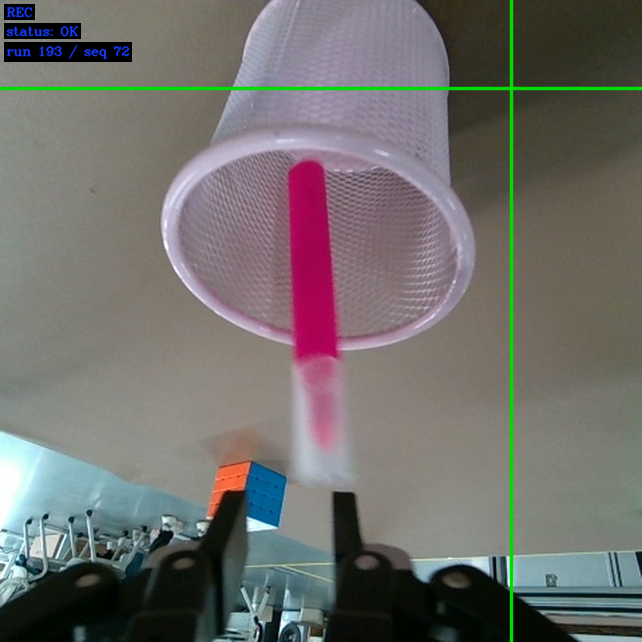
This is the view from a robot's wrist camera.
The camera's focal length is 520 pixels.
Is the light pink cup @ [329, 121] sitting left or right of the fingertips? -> Right
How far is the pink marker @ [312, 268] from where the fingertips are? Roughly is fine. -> 8 centimetres
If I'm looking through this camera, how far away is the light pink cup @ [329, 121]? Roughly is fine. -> 13 centimetres
